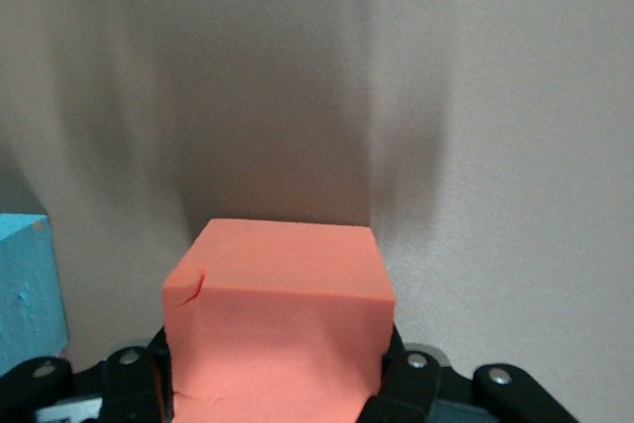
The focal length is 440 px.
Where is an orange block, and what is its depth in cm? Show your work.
Pixel: (280, 307)
Opposite edges: (165, 325), (391, 325)
Span in the image = 391 - 165 = 226 px
Physical span: about 6.1 cm
Distance = focal length * physical span / span in the image = 440 * 6.1 / 226 = 11.9 cm
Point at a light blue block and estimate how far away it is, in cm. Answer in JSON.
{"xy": [8, 322], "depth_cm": 15.9}
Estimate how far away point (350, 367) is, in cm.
11.7
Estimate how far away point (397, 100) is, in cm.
15.9
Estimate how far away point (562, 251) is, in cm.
16.9
